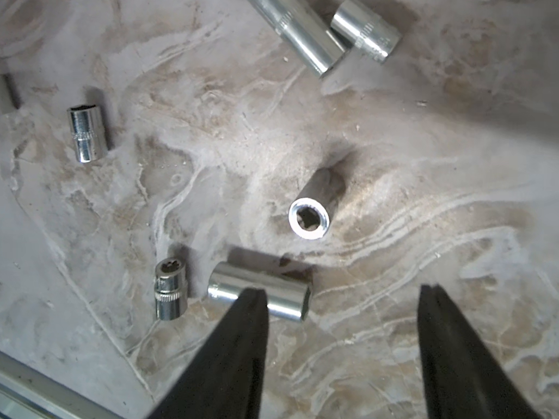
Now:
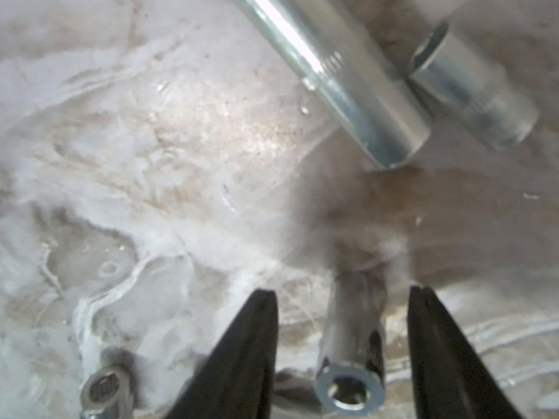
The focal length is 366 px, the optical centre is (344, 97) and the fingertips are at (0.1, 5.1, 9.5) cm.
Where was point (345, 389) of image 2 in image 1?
[307, 220]
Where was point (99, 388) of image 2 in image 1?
[167, 267]
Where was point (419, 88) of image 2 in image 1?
[337, 33]
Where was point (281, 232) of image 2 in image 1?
[277, 142]
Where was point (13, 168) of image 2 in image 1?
[127, 112]
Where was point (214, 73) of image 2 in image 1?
[236, 41]
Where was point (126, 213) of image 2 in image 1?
[187, 137]
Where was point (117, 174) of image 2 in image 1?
[183, 110]
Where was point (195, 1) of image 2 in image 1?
[226, 0]
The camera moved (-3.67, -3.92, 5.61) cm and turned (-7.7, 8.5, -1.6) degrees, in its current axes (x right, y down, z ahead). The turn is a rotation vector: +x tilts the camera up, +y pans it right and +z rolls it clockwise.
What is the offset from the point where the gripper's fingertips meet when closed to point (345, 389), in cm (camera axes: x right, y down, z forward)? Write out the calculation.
Match in image 1: (307, 220)
Lens distortion: small
Corrected for the turn = (307, 220) rotated by (7.7, -8.5, 1.6) degrees = (250, 168)
Disparity in y = 168 - 389 = -221 px
Pixels from centre = 168 - 97 = 71 px
Depth = (focal length * move down - pixels from centre * move ahead) / disparity = (366 * (-3.92) - 71 * 5.61) / (-221) = (-1434.72 - 398.31) / (-221) = -1833.03 / (-221) = 8.3 cm
Right of the camera: about 0.0 cm
Down from the camera: about 6.2 cm
Offset = (right, down, depth) - fingertips = (0.0, 6.2, 8.3) - (0.1, 5.1, 9.5) = (-0.1, 1.1, -1.2) cm
Between the fingers? yes
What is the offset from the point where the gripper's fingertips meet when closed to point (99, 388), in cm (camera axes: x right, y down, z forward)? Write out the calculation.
Match in image 1: (167, 267)
Lens distortion: small
Corrected for the turn = (167, 267) rotated by (7.7, -8.5, 1.6) degrees = (102, 216)
Disparity in y = 216 - 388 = -172 px
Pixels from centre = 216 - 97 = 119 px
Depth = (focal length * move down - pixels from centre * move ahead) / disparity = (366 * (-3.92) - 119 * 5.61) / (-172) = (-1434.72 - 667.59) / (-172) = -2102.31 / (-172) = 12.2 cm
Right of the camera: about -8.2 cm
Down from the camera: about 9.1 cm
Offset = (right, down, depth) - fingertips = (-8.2, 9.1, 12.2) - (0.1, 5.1, 9.5) = (-8.3, 4.0, 2.7) cm
Between the fingers? no
